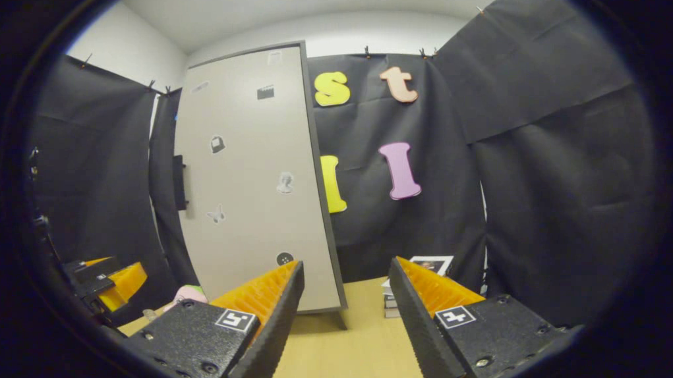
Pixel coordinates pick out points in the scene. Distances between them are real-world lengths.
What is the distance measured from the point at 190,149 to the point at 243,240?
262 mm

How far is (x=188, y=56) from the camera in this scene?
0.964 m

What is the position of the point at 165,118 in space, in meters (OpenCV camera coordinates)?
(-0.911, -0.404, 0.779)

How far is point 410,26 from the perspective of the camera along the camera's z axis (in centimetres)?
102.4

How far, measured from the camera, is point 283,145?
17.33 inches

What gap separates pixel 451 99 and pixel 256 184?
103.0 cm

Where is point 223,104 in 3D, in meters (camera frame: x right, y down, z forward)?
(-0.269, -0.222, 0.408)

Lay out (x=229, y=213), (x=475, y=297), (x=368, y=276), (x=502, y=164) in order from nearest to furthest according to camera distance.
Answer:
(x=475, y=297)
(x=229, y=213)
(x=502, y=164)
(x=368, y=276)

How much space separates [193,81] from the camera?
1.275ft

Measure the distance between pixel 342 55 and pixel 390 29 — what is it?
488 millimetres

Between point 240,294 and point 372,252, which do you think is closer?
point 240,294

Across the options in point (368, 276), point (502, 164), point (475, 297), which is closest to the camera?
point (475, 297)

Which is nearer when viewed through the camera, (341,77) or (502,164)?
(502,164)

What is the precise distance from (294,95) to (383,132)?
1.998 feet

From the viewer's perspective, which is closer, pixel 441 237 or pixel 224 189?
pixel 224 189

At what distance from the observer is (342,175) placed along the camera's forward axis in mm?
976

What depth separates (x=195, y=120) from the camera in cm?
39.2

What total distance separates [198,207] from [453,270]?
3.589 ft

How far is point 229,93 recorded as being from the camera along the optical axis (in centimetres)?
41.2

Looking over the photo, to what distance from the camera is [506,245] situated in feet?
2.235

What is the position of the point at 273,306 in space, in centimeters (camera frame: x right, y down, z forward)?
(-3.3, 6.9, 9.0)

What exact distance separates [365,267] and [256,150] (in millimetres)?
801

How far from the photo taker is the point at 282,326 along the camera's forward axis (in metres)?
0.086
